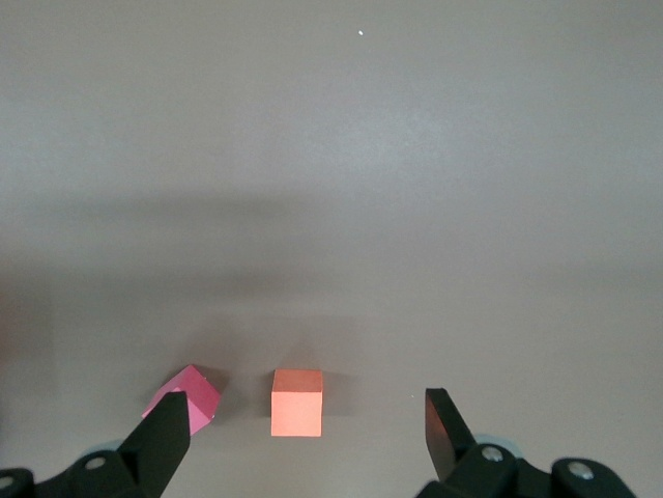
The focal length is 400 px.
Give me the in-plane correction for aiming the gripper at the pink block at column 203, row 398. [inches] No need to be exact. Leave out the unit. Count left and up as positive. [6, -6]
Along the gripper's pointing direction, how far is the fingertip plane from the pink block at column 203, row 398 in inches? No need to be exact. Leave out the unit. 13
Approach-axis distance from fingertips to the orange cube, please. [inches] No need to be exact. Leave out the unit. 12
